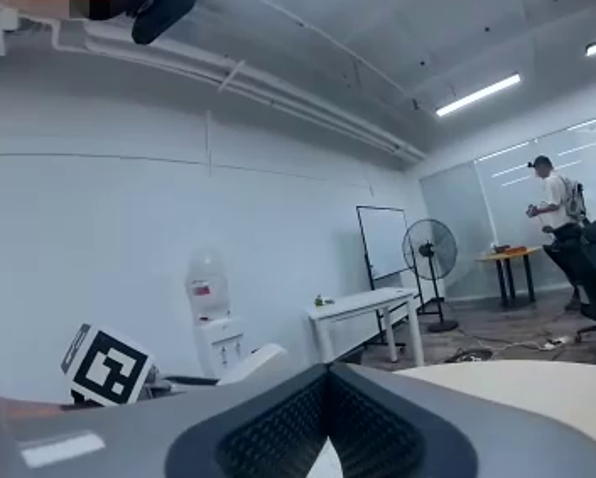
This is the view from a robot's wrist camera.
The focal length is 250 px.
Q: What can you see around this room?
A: There is a water dispenser, a white table, a whiteboard, a standing fan, a small wooden-looking table, a person, a cube with a black-and-white marker, and ceiling lights.
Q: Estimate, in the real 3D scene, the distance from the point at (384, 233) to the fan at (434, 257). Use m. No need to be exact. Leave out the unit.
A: 0.7
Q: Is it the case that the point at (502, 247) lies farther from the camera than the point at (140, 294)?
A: yes
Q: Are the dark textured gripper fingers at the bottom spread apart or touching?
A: Touching at the tips, so it looks closed
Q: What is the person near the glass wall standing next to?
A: A small table with a wooden-looking top
